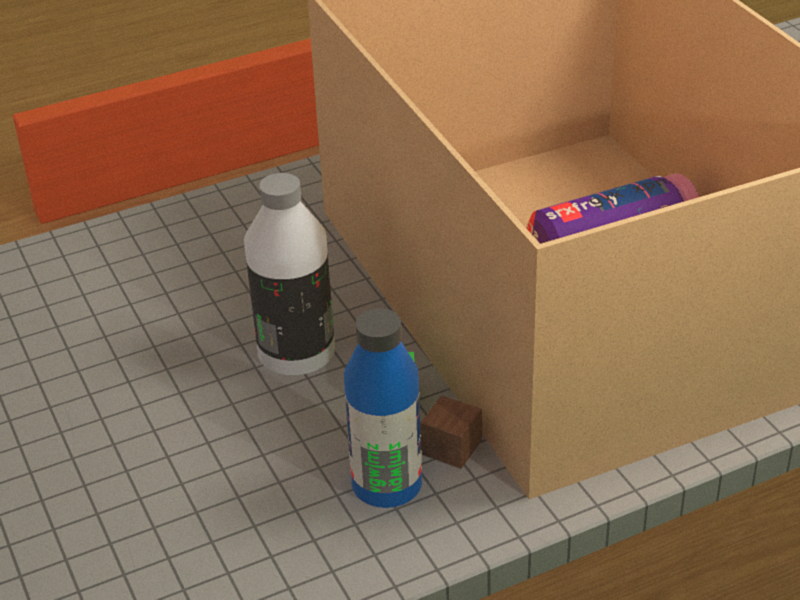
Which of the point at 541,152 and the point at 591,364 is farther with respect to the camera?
the point at 541,152

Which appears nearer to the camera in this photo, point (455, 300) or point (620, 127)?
point (455, 300)

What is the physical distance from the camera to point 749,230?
94.8cm

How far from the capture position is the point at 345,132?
117.8 cm

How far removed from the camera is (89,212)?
277.2 cm

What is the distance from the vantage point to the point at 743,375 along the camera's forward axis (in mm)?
1035

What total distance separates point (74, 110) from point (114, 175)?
6.53 inches

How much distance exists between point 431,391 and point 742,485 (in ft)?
0.800

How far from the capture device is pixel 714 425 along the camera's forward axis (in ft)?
3.459

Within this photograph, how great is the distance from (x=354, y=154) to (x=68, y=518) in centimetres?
37.4

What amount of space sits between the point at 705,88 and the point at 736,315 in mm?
285

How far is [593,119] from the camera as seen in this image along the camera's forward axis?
1370 millimetres

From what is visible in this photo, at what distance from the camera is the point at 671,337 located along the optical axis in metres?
0.978

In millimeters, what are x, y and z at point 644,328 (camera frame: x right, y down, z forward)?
(165, 19, 961)

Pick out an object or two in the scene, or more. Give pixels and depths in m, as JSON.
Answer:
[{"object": "bottle", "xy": [289, 281], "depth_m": 1.071}]

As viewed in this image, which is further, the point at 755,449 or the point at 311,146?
the point at 311,146

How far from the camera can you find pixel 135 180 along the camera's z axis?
2.781 meters

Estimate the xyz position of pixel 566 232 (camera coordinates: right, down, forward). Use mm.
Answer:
(136, -55, 1169)
